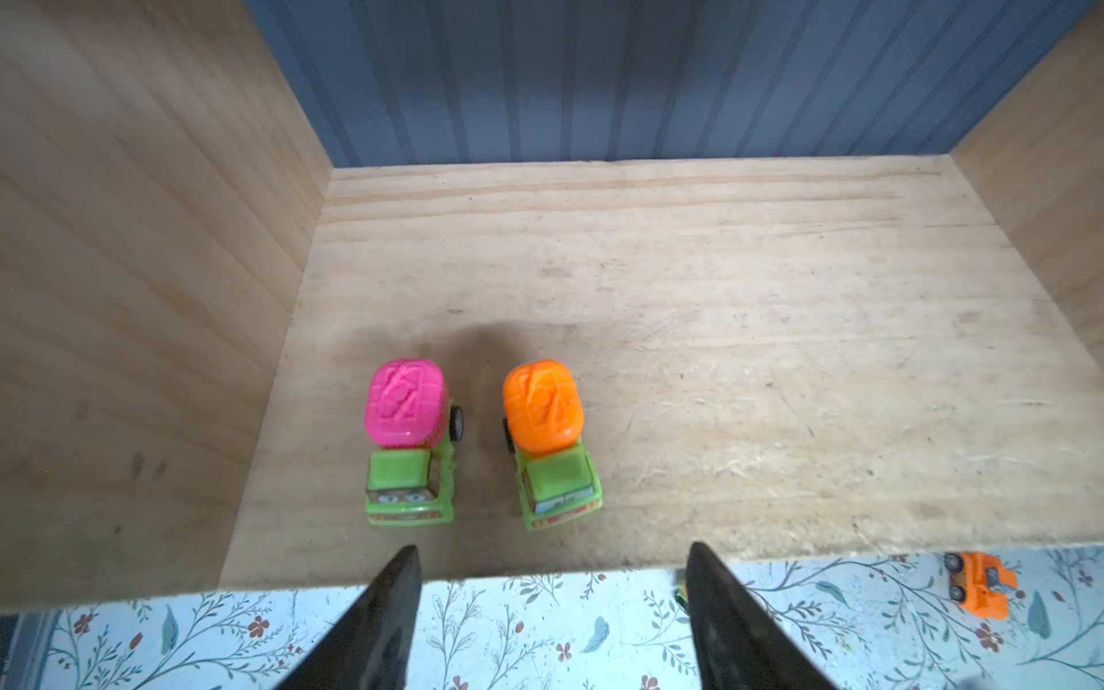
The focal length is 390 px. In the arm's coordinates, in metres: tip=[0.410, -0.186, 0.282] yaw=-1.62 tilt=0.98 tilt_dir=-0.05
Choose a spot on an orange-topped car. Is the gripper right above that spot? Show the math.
Orange-topped car: at (558, 478)
Where the gripper would land: (549, 572)
Error right in the picture: about 0.004 m
Error up in the picture: about 0.025 m
Picture right, in the arm's axes = (cos(yaw), sin(yaw)) = (cos(-1.62), sin(-1.62)) = (-0.049, -0.999)
Picture up, in the arm's axes = (-sin(yaw), cos(yaw)) = (0.999, -0.049)
Move = error right * picture right + error up * picture up = 0.004 * (-0.049, -0.999) + 0.025 * (0.999, -0.049) = (0.025, -0.005) m
Target = tip + move = (0.410, -0.186) + (0.025, -0.005) = (0.435, -0.191) m
Distance to move = sqrt(0.025^2 + (-0.005)^2) = 0.025 m
Lined up (within 0.02 m)? 0.025 >= 0.02, so no
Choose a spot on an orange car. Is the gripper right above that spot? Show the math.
Orange car: at (983, 583)
Where the gripper would land: (549, 572)
Error right in the picture: about 0.347 m
Error up in the picture: about -0.010 m
Picture right, in the arm's axes = (cos(yaw), sin(yaw)) = (cos(-1.62), sin(-1.62)) = (-0.049, -0.999)
Picture up, in the arm's axes = (-sin(yaw), cos(yaw)) = (0.999, -0.049)
Move = error right * picture right + error up * picture up = 0.347 * (-0.049, -0.999) + (-0.010) * (0.999, -0.049) = (-0.027, -0.346) m
Target = tip + move = (0.410, -0.186) + (-0.027, -0.346) = (0.383, -0.532) m
Distance to move = sqrt((-0.027)^2 + (-0.346)^2) = 0.347 m
Lined up (within 0.02 m)? 0.347 >= 0.02, so no
